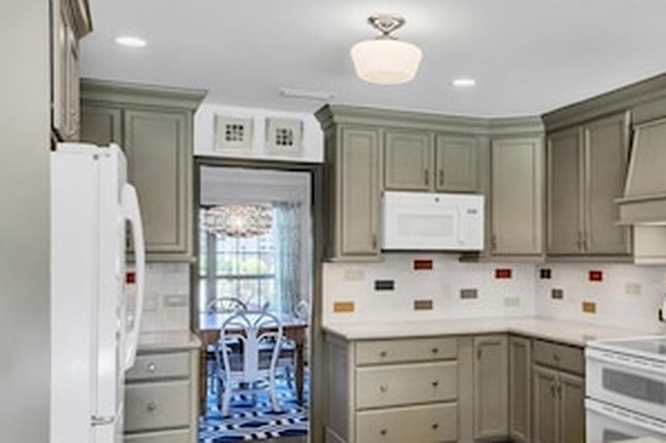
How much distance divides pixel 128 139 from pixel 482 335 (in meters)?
2.45

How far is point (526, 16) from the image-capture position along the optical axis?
2719mm

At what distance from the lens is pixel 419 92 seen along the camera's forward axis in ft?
13.4

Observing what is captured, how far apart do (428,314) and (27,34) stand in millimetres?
3386

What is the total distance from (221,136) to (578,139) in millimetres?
2306

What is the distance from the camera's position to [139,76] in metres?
3.95

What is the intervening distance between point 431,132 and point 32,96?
2.94 meters

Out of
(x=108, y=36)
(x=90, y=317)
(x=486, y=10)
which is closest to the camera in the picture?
(x=90, y=317)

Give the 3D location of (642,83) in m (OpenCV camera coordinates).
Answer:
(1.73, -0.77, 3.61)

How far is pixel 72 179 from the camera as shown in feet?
7.06

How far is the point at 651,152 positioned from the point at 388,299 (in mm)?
2083

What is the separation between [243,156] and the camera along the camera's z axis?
15.4ft

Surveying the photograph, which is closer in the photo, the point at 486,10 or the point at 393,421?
the point at 486,10

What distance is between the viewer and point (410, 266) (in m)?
4.88

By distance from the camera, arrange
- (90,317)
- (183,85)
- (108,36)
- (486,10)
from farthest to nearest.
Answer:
(183,85) → (108,36) → (486,10) → (90,317)

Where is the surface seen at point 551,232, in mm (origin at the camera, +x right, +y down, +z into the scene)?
(1495, 76, 4465)

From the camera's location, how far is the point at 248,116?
469cm

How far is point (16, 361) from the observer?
6.82 feet

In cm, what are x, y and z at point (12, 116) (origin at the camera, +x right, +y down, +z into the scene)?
(-88, -29, 210)

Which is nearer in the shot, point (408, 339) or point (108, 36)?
point (108, 36)

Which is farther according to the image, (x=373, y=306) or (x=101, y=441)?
(x=373, y=306)

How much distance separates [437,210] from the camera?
452cm

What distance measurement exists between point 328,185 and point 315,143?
1.12ft
